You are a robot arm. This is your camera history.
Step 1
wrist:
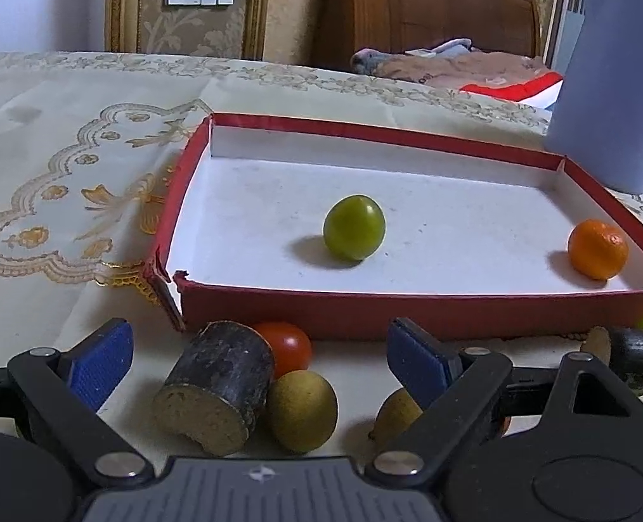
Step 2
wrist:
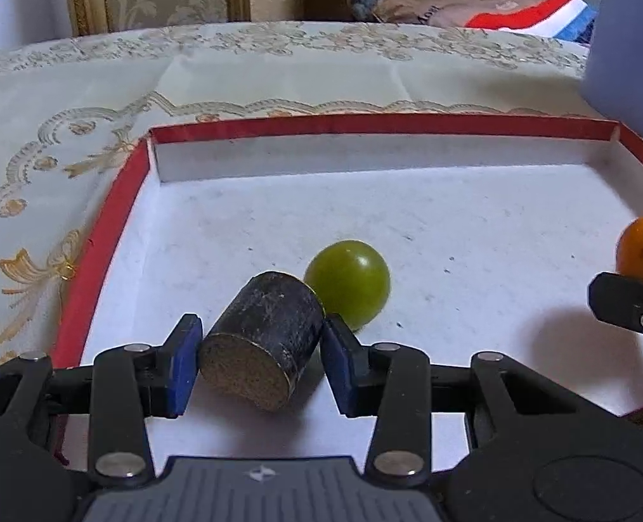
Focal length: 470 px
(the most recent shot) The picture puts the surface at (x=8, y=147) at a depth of 29 centimeters.
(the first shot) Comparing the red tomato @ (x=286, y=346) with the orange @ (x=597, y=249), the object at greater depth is the orange.
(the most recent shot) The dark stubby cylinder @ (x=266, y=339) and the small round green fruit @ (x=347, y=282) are 5 centimeters apart.
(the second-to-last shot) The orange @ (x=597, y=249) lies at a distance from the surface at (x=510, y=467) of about 26 centimeters.
